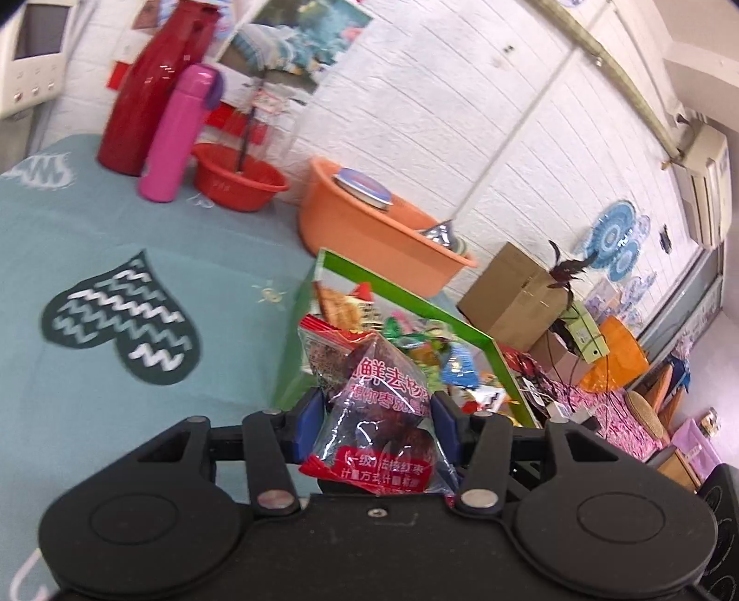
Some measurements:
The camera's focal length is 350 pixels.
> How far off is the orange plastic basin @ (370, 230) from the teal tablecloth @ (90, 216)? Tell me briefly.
The estimated distance from the orange plastic basin @ (370, 230) to the teal tablecloth @ (90, 216) is 37.8 centimetres.
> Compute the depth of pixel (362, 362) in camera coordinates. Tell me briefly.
From the viewpoint of this photo, pixel (362, 362) is 14.1 centimetres away.
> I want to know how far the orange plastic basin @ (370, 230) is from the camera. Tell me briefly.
The orange plastic basin @ (370, 230) appears at a camera distance of 49.0 centimetres.
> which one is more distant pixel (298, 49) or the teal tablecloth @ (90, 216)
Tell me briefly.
Of pixel (298, 49) and the teal tablecloth @ (90, 216), the one sitting further away is pixel (298, 49).
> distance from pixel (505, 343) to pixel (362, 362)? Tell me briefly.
Between pixel (505, 343) and pixel (362, 362), the distance is 90.4 centimetres.
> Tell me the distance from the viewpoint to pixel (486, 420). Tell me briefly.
Pixel (486, 420) is at a depth of 9.3 centimetres.
